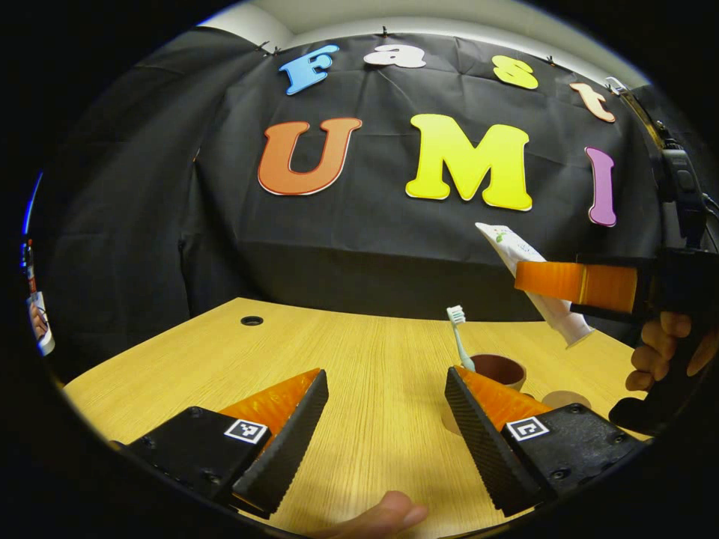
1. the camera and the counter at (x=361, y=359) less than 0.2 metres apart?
No
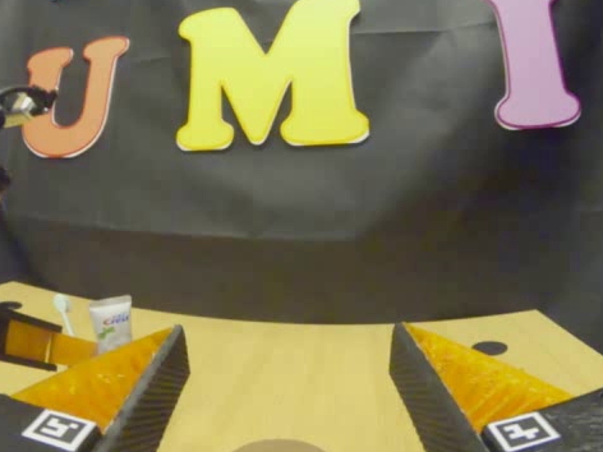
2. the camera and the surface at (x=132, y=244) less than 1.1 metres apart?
Yes
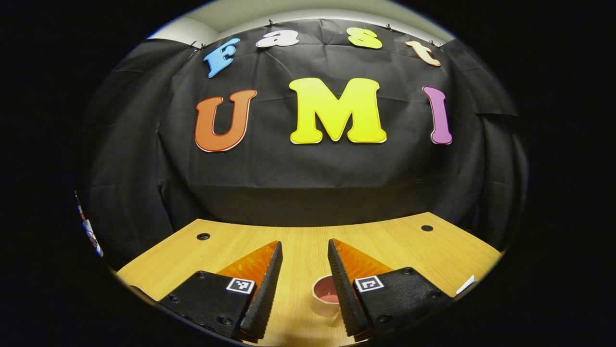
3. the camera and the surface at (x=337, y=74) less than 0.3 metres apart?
No
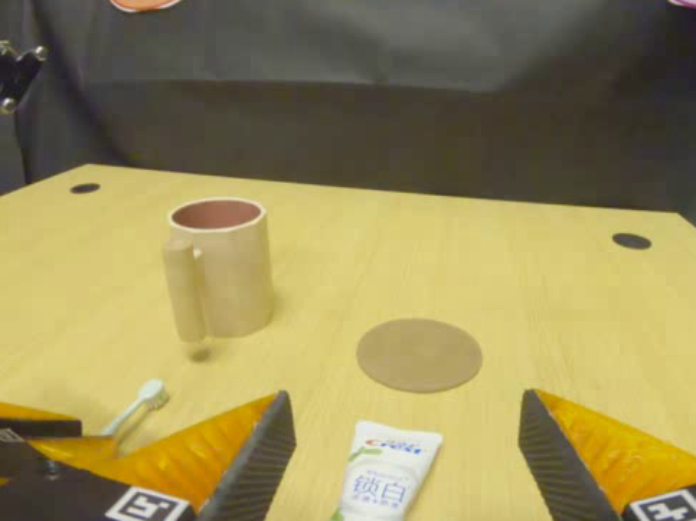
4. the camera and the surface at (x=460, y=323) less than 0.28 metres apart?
No
